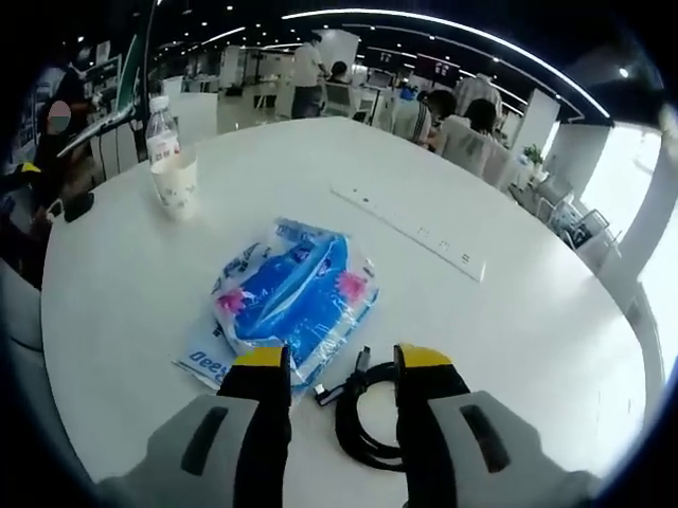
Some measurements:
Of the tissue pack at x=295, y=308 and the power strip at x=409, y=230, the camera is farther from the power strip.
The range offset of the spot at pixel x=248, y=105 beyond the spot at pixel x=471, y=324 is 151 in.
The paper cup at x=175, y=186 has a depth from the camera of 9 in.
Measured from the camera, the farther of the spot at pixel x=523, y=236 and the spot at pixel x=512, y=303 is the spot at pixel x=523, y=236.
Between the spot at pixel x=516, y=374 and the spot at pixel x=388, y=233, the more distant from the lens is the spot at pixel x=388, y=233.
